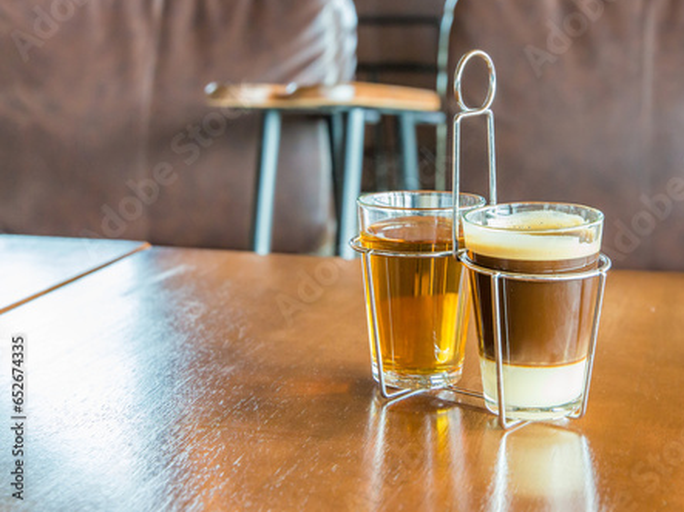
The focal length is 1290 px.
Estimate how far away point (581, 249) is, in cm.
58.7
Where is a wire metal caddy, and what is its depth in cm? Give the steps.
Pixel: (479, 269)
Edge pixels: (463, 56), (504, 429)
Span in the image = √((504 − 463)² + (429 − 56)²) = 375 px
Physical span ≈ 17.4 cm
Depth = focal length × physical span / span in the image = 1290 × 17.4 / 375 = 59.9 cm
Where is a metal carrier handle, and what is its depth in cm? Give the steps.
Pixel: (459, 134)
Edge pixels: (457, 258), (477, 50)
Span in the image = √((477 − 457)² + (258 − 50)²) = 209 px
Physical span ≈ 10.1 cm
Depth = focal length × physical span / span in the image = 1290 × 10.1 / 209 = 62.3 cm
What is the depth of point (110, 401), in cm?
63.2
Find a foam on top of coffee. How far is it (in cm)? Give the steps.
Pixel: (535, 242)
Edge pixels: (463, 235), (599, 238)
Span in the image = √((599 − 463)² + (238 − 235)²) = 136 px
Physical span ≈ 6.2 cm
Depth = focal length × physical span / span in the image = 1290 × 6.2 / 136 = 58.8 cm
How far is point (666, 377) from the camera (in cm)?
67.4
